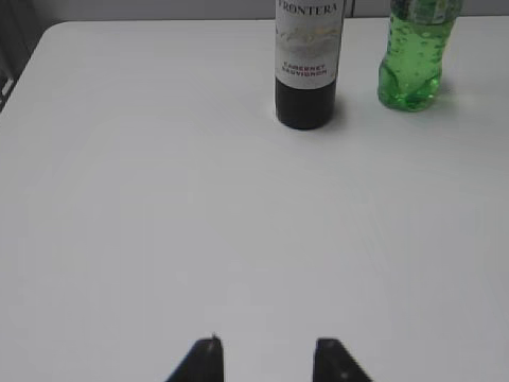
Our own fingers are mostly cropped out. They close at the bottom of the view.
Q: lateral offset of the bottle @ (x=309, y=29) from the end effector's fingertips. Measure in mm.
right 41
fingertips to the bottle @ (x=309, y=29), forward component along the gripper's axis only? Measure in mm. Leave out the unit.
413
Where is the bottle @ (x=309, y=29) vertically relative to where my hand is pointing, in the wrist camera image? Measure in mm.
up 85
